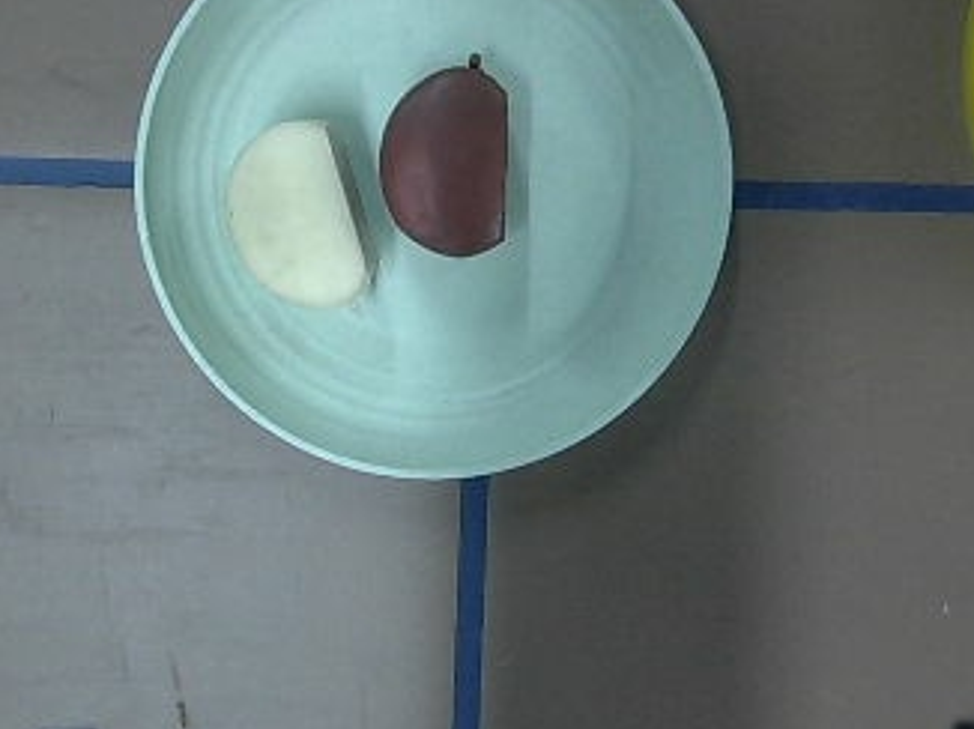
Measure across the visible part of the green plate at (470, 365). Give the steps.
Real size ≈ 20.0 cm
Edges: (135, 180), (730, 180)
Size in the image = 730 - 135 = 595 px
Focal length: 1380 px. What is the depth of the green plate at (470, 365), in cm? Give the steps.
Distance from the camera = focal length · real size / size in the image = 1380 · 20.0 / 595 = 46.4 cm
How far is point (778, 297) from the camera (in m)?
0.49
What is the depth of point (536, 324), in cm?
48.8
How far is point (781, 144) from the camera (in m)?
0.48
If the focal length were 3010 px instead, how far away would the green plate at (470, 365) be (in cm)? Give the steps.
Distance from the camera = focal length · real size / size in the image = 3010 · 20.0 / 595 = 101.2 cm
